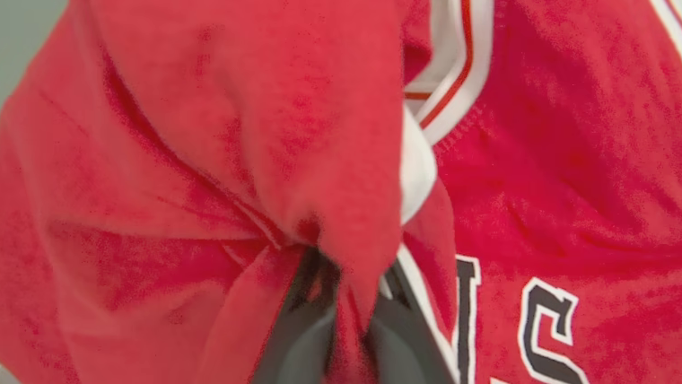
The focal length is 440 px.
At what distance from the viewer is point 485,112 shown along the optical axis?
0.16m

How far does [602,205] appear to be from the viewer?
0.15m

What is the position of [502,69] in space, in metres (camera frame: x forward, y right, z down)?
(0.150, 0.055, -0.042)

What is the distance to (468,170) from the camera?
160 mm

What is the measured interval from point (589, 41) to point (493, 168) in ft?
0.17

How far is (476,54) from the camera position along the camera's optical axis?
0.15m

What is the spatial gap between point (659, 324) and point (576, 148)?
6.9 cm

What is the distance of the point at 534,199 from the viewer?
0.16 meters

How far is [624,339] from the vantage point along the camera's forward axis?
149mm

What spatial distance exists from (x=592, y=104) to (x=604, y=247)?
0.172 ft

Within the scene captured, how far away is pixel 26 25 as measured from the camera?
0.28 meters

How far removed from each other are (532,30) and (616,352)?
11.4 centimetres

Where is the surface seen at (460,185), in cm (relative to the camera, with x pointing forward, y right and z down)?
(16.0, 4.4, -0.2)

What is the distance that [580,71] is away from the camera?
0.458ft

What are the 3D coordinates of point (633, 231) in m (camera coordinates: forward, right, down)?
(0.152, 0.103, 0.014)

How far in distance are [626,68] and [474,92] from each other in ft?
0.16

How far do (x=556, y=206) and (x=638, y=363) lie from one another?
6.1 cm

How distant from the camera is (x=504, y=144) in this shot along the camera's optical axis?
0.16m
